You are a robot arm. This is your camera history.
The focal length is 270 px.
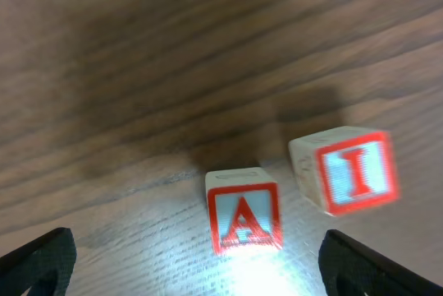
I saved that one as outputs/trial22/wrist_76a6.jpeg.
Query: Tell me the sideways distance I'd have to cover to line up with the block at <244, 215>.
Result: Right: 2.1 cm
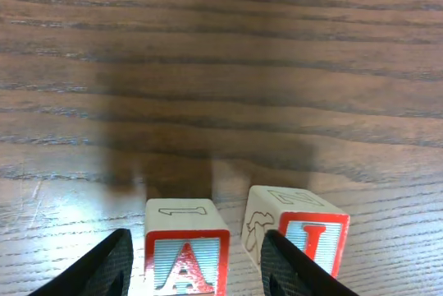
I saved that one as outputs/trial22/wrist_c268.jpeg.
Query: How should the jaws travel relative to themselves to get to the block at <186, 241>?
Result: Left: 0.2 cm, up: 0.5 cm, back: 0.4 cm
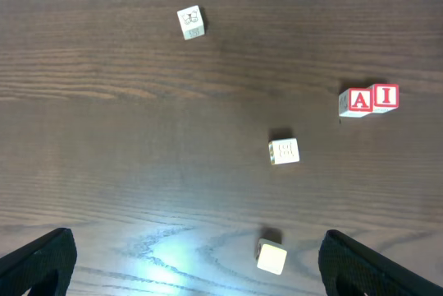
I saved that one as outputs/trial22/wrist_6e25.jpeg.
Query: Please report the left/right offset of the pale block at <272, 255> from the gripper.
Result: Right: 9.6 cm
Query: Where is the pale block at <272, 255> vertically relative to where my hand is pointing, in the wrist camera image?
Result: Down: 18.8 cm
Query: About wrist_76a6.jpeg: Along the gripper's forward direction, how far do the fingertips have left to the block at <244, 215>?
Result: 1.5 cm
